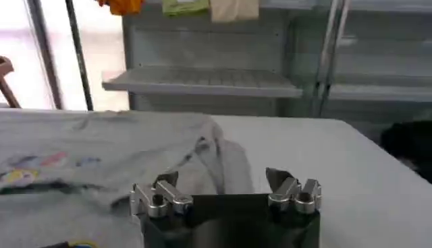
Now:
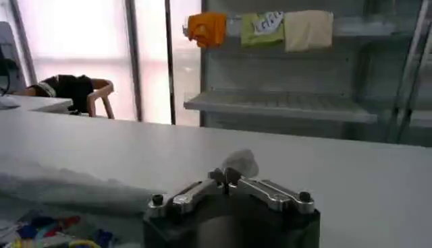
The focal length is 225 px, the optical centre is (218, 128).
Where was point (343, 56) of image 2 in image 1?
[273, 31]
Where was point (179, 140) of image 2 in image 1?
[67, 131]
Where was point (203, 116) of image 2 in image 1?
[132, 97]
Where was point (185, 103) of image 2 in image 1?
[104, 83]
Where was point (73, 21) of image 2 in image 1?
out of view
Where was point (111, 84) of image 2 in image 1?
[9, 62]
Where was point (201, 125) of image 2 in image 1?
[131, 109]
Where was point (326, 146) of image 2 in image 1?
[246, 126]
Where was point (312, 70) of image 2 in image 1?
[244, 45]
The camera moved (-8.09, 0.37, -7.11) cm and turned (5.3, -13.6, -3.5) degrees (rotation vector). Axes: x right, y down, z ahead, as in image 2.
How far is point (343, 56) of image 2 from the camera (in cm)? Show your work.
Match in image 1: (273, 31)
Lens distortion: small
Corrected for the turn = (273, 31) rotated by (-5.3, 13.6, 3.5) degrees = (337, 52)
Disparity in x = 337 - 343 = -6 px, too small to triangulate
Depth by eye ~ 125.8 cm
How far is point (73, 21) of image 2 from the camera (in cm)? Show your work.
Match in image 1: out of view, so can't triangulate
Depth by eye ~ 194.7 cm
